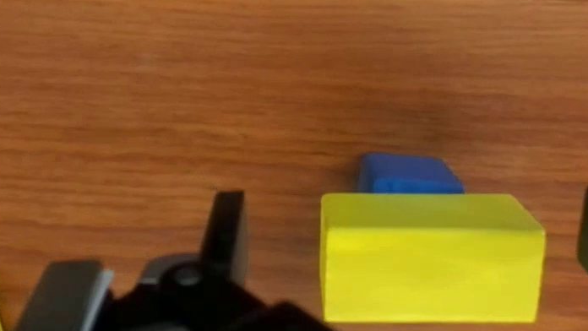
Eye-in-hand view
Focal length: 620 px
Operator: Distance to the point at <212, 52> exceeds distance to the yellow block at <430, 273> by how much? (in cm) A rough figure will do. Answer in a sentence.
Robot: In this image, the point at <212, 52> is behind the yellow block at <430, 273> by roughly 6 centimetres.
Operator: How far back from the lens is the blue block at <409, 174>? (in cm) A rough figure will do. Answer in a sentence.
Robot: From where the picture was taken, the blue block at <409, 174> is about 20 centimetres away.
Operator: Guess how far the point at <339, 54> is from the lens. (in cm) A rough figure will do. Answer in a sentence.
Robot: The camera sees the point at <339, 54> at a depth of 22 centimetres.
Operator: Depth estimate for the point at <176, 185>, please. (in cm) A rough figure will do. Answer in a sentence.
Robot: The point at <176, 185> lies at roughly 23 centimetres from the camera.
Operator: Length of the straight line joining the blue block at <409, 174> and the point at <212, 52>? (in cm) A rough figure will do. Answer in a sentence.
Robot: The real-world distance between the blue block at <409, 174> and the point at <212, 52> is approximately 8 centimetres.
Operator: Say how far the point at <6, 294> is from the yellow block at <430, 273>. (in cm) A rough figure will do. Answer in a sentence.
Robot: Between the point at <6, 294> and the yellow block at <430, 273>, the distance is 17 centimetres.
